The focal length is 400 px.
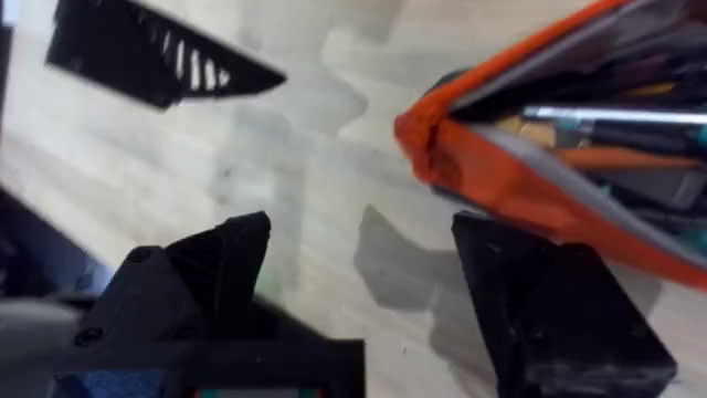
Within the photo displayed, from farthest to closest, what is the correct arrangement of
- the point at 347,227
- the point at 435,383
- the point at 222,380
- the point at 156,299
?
the point at 347,227 > the point at 435,383 > the point at 156,299 > the point at 222,380

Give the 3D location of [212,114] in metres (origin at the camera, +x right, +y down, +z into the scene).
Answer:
(-0.135, -0.073, 0.375)

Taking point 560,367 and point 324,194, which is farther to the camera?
point 324,194

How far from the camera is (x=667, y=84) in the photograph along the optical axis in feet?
0.59

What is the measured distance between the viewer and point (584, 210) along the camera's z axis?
166 mm

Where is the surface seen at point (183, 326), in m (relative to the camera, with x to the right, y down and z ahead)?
(-0.048, 0.037, 0.112)

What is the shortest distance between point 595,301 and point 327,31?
0.865ft

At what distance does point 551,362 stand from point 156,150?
1.377 feet

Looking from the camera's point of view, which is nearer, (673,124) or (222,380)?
(222,380)

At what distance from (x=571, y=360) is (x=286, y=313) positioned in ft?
0.88

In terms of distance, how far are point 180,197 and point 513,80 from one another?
338mm

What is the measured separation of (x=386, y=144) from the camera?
0.29 metres

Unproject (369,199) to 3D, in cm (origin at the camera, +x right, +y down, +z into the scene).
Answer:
(0.8, 0.4, 29.5)

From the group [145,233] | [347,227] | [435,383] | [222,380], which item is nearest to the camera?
[222,380]

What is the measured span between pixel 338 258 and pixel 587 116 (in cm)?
19.2

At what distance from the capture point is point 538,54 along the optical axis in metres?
0.15

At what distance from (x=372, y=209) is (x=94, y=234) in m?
0.38

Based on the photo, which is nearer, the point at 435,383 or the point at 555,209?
the point at 555,209

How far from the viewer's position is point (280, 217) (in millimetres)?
338

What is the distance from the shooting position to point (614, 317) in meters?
0.11

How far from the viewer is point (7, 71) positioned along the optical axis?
0.59 meters

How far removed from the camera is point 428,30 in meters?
0.27

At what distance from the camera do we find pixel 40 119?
54.5 cm
